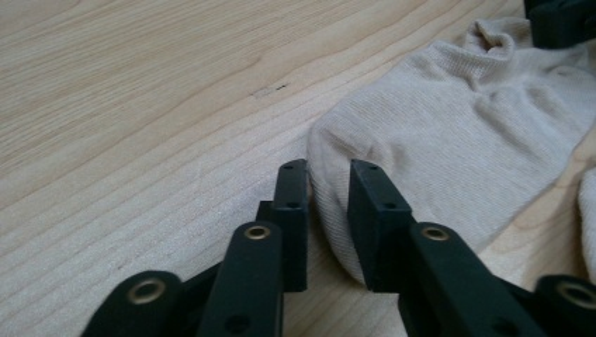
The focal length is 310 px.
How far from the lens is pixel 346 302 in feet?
0.32

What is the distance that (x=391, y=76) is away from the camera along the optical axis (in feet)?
0.48

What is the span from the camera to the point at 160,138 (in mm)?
122

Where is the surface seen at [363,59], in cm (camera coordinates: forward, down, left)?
(15.5, -5.6, -3.3)

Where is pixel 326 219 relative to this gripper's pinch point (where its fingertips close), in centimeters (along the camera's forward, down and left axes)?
(-2.0, 0.8, 0.1)

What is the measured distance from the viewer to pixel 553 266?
0.11 m

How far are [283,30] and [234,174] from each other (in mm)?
89

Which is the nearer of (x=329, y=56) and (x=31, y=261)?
(x=31, y=261)

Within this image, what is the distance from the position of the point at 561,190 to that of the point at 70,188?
0.610 feet

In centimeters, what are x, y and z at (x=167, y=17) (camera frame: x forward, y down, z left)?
(15.9, -7.9, 6.8)

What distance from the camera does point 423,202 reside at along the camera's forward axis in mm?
100

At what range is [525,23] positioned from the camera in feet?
0.56

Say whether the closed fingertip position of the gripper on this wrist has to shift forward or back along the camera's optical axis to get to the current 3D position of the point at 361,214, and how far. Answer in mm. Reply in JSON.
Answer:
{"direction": "back", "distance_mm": 32}

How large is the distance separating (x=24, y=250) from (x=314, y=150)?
0.327ft

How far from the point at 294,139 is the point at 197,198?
0.146 feet

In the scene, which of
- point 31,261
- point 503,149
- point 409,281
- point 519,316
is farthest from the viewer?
point 503,149

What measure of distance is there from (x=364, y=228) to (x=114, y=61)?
13.6 cm

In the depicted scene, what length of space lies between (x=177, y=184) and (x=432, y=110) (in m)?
0.11

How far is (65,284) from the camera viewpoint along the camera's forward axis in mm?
94

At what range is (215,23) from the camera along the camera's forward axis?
16.0 cm

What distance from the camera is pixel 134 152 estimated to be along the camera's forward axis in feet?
0.39

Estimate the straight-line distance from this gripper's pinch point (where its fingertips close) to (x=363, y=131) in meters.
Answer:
0.03

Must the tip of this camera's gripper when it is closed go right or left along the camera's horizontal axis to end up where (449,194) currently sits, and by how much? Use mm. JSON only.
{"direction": "right", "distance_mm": 41}

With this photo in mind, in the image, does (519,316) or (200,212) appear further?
(200,212)

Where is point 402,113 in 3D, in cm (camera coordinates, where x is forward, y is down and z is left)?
(12.3, -2.3, -4.2)

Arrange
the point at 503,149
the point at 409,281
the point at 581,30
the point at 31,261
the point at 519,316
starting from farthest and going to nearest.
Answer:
the point at 581,30 > the point at 503,149 > the point at 31,261 > the point at 409,281 > the point at 519,316

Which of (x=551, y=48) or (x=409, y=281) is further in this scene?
(x=551, y=48)
